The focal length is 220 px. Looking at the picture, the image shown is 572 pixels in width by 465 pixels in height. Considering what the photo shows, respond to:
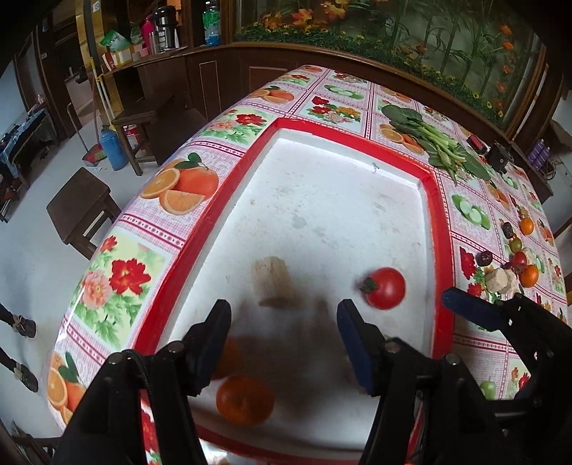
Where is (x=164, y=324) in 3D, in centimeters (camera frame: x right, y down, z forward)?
(-8.1, 5.3, 12.8)

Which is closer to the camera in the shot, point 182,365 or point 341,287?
point 182,365

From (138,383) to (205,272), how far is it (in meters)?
0.10

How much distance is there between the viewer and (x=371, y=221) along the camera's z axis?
0.20 m

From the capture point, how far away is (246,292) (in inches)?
6.11

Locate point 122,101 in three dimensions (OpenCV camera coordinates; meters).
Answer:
(-1.304, -1.172, 1.118)

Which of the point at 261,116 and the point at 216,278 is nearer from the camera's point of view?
the point at 216,278

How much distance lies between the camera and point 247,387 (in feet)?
0.34

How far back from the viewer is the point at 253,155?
201 millimetres

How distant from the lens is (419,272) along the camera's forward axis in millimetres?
175

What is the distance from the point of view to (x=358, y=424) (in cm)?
11.1

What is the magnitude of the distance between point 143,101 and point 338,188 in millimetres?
1501

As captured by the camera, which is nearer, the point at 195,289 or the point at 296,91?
the point at 195,289

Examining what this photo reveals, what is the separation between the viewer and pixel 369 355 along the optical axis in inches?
2.86

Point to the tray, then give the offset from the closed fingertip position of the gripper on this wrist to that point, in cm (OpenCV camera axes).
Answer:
[438,200], offset (16.7, -8.5, 6.0)

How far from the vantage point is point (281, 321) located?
0.15 metres

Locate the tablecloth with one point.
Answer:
(228, 129)

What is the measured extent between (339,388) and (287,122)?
267 mm

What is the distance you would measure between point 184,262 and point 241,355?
74 mm
